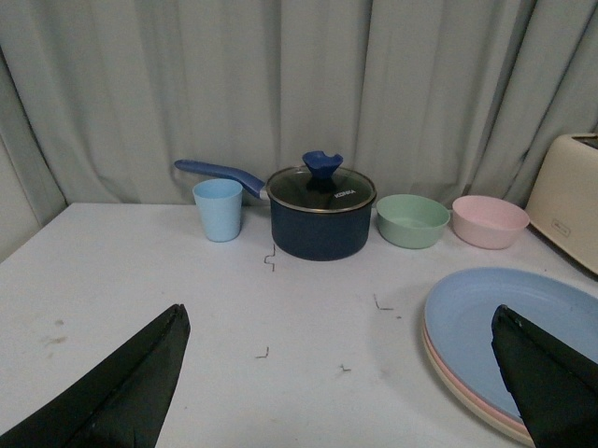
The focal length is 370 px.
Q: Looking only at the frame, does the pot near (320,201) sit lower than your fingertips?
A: No
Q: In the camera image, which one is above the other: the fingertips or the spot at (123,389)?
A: The fingertips
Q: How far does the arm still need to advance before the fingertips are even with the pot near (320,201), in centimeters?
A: 40.1cm
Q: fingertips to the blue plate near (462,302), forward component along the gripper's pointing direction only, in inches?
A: 10.9in
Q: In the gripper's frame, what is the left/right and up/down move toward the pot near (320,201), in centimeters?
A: Right by 2.3cm; down by 16.1cm
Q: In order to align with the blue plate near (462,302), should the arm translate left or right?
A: Right
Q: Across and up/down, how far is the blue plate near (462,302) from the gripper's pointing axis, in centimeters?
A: Right by 19.5cm; down by 24.0cm
